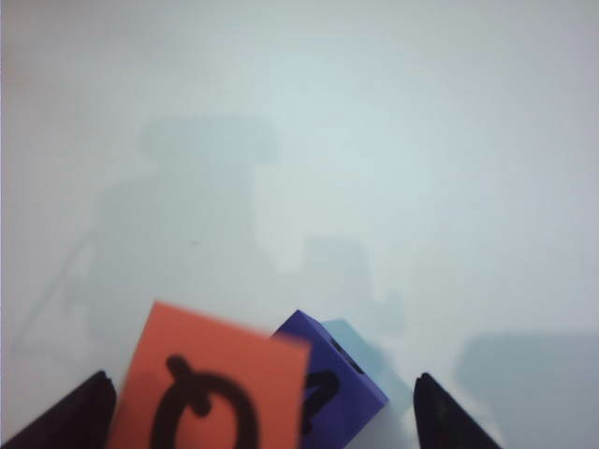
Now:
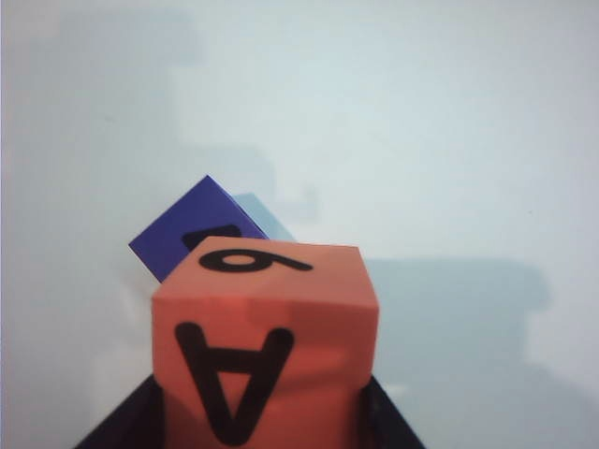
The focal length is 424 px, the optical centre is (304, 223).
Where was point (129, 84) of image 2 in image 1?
[211, 204]
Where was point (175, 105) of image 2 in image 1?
[256, 222]
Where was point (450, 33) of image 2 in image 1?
[558, 124]
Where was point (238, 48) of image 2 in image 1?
[319, 160]
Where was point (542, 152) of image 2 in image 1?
out of view
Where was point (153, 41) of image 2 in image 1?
[234, 160]
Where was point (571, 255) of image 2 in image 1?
out of view
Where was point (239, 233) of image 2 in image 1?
[335, 379]
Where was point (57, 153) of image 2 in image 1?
[139, 279]
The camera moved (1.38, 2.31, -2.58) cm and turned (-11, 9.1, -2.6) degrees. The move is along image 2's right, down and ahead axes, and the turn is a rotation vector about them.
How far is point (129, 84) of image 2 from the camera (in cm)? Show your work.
Same point in image 1: (211, 204)
Lens distortion: small
Corrected for the turn = (211, 204) rotated by (11, -9.1, 2.6) degrees = (136, 111)
Disparity in y = 111 - 84 = 27 px
Pixels from centre = 111 - 223 = -112 px
Depth = (focal length * move down - pixels from centre * move ahead) / disparity = (424 * 2.31 - (-112) * (-2.58)) / 27 = (979.44 - 288.96) / 27 = 690.48 / 27 = 25.6 cm
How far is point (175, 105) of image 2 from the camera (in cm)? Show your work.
Same point in image 1: (256, 222)
Lens distortion: small
Corrected for the turn = (256, 222) rotated by (11, -9.1, 2.6) degrees = (186, 134)
Disparity in y = 134 - 105 = 29 px
Pixels from centre = 134 - 223 = -89 px
Depth = (focal length * move down - pixels from centre * move ahead) / disparity = (424 * 2.31 - (-89) * (-2.58)) / 29 = (979.44 - 229.62) / 29 = 749.82 / 29 = 25.9 cm
